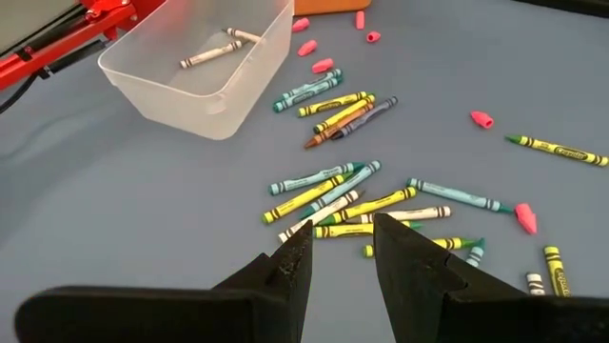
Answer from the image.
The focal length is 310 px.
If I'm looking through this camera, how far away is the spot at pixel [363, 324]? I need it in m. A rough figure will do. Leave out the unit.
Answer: 0.22
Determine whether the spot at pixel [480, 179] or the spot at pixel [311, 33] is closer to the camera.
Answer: spot at pixel [480, 179]
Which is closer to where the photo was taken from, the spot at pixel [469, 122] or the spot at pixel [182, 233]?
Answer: spot at pixel [182, 233]
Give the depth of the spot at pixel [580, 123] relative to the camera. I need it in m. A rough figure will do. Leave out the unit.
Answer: 0.32
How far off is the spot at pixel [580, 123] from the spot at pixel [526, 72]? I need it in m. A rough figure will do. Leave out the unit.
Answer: 0.08
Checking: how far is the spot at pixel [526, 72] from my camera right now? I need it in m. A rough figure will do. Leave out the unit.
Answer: 0.37
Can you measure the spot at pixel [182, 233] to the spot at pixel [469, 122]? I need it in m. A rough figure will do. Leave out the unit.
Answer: 0.30
